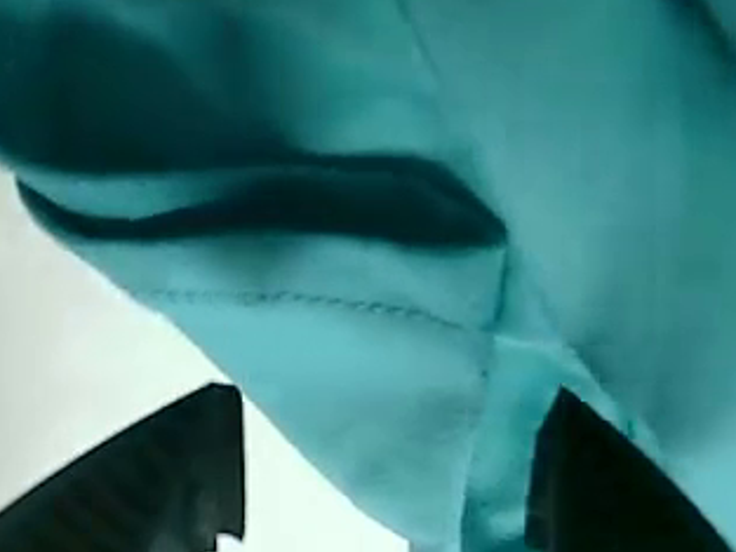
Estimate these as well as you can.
<question>Compute the depth of the spot at (581, 137) in camera coordinates. Round it. Answer in a sentence.</question>
<answer>The camera is separated from the spot at (581, 137) by 13 cm.</answer>
<question>Find the distance between the spot at (201, 238) and the camera. Round it. Answer in a sentence.</question>
<answer>In camera coordinates, the spot at (201, 238) has a depth of 13 cm.</answer>
<question>Find the depth of the spot at (283, 524). Round it. Answer in a sentence.</question>
<answer>The camera is separated from the spot at (283, 524) by 18 cm.</answer>
<question>Tell me which of the spot at (69, 273) and the spot at (208, 506) sits nearer to the lens. Answer in a sentence.</question>
<answer>Looking at the spot at (69, 273) and the spot at (208, 506), what sits nearer the lens is the spot at (208, 506).</answer>
<question>Give me the range from the camera to the spot at (563, 43). Round it. Answer in a sentence.</question>
<answer>From the lens, the spot at (563, 43) is about 12 cm away.</answer>
<question>Can you tell how far the spot at (654, 416) is from the camera? Round it. Answer in a sentence.</question>
<answer>The range from the camera to the spot at (654, 416) is 14 cm.</answer>
<question>Estimate the distance that separates the spot at (581, 137) and the spot at (208, 506). Round it. Answer in a sentence.</question>
<answer>The spot at (581, 137) and the spot at (208, 506) sit about 6 cm from each other.</answer>
